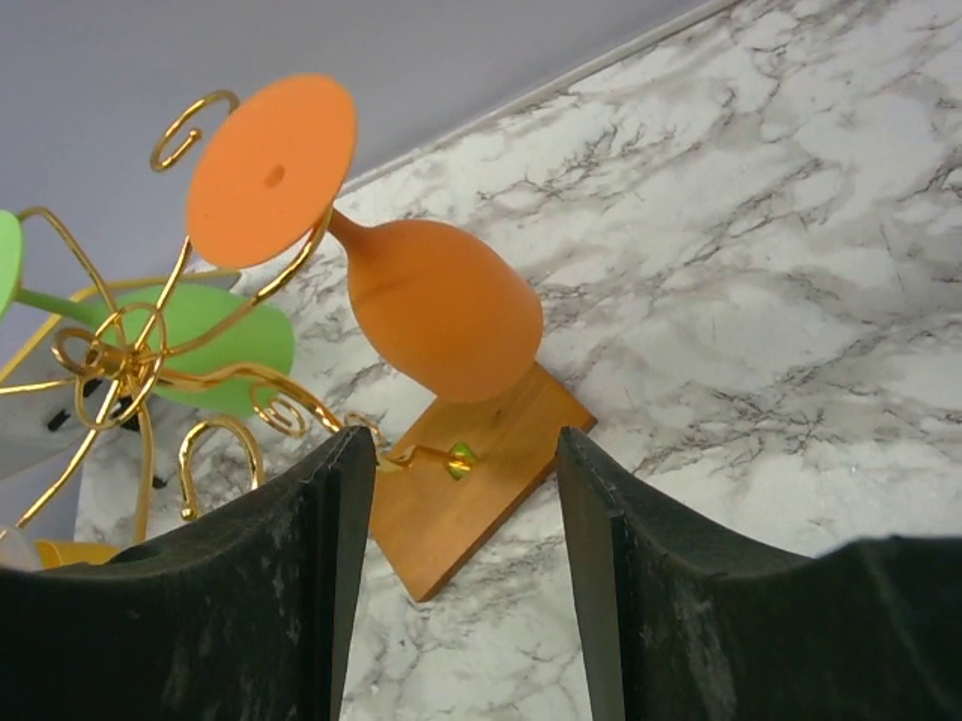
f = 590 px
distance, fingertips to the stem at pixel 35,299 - 0.275 m
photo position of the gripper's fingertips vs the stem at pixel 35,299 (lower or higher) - lower
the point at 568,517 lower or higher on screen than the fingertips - lower
